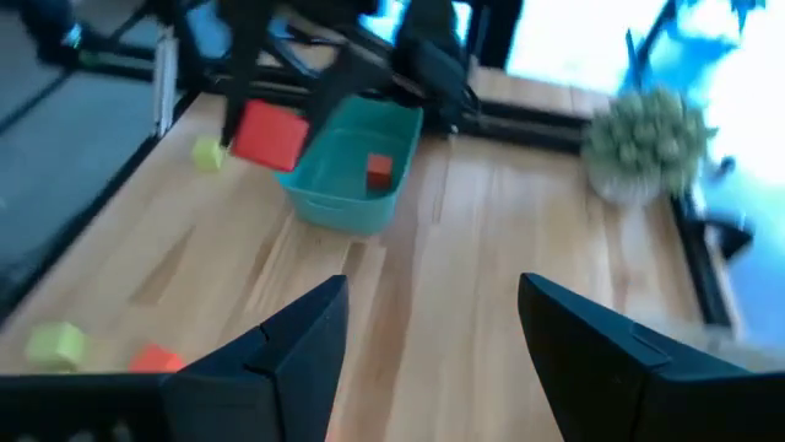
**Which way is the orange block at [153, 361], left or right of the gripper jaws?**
Left

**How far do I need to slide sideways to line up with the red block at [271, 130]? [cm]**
8.0 centimetres left

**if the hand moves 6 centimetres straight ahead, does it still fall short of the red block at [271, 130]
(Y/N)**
Y

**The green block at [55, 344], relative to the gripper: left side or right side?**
Left

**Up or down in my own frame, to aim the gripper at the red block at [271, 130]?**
Up

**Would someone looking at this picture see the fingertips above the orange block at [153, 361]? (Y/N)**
Y

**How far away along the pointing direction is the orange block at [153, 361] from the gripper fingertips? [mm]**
Around 205 millimetres

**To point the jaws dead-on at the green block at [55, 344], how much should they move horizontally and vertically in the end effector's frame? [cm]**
32.8 centimetres left, then 17.6 centimetres down

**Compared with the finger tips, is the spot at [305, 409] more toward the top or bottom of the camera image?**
Bottom

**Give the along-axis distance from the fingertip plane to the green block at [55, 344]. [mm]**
Around 201 millimetres

